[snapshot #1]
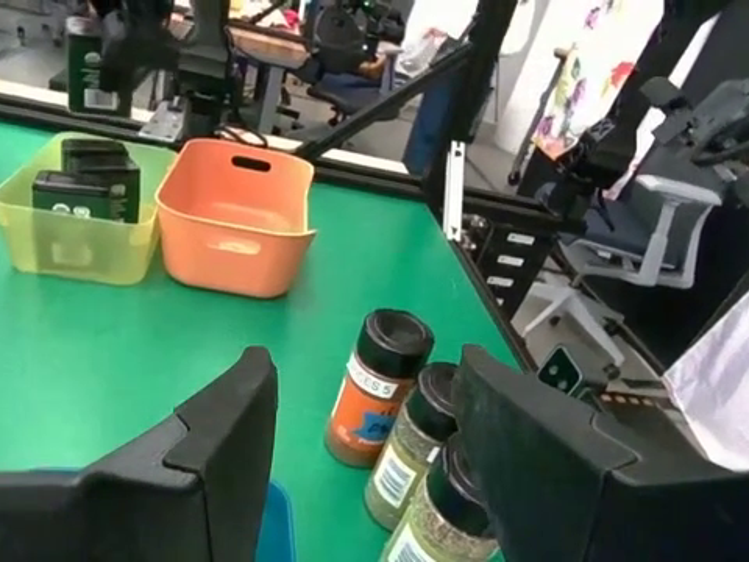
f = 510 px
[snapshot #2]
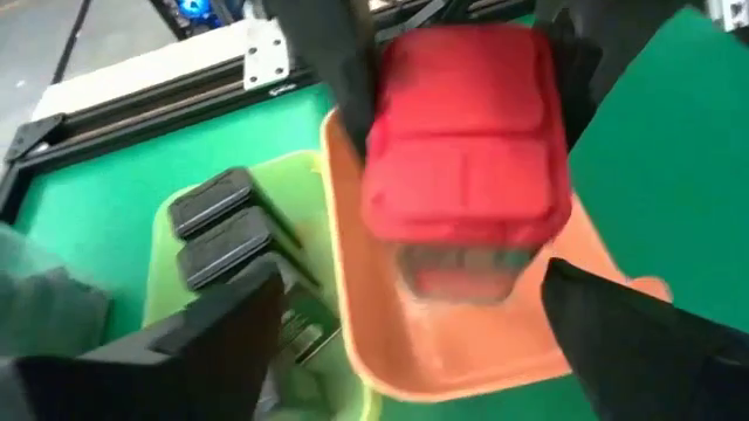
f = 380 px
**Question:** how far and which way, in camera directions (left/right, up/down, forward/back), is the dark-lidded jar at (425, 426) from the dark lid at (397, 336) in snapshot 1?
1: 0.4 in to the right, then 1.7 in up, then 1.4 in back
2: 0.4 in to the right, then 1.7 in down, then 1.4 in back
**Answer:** 2

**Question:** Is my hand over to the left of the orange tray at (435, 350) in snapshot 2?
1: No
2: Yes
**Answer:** 2

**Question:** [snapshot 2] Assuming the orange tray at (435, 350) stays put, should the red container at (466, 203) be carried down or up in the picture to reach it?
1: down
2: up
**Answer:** 1

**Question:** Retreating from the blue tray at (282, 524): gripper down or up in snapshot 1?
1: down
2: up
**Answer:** 2

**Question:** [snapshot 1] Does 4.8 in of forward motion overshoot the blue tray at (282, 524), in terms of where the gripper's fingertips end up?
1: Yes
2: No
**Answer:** 1

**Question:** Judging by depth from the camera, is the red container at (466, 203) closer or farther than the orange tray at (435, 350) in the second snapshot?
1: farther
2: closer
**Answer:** 2

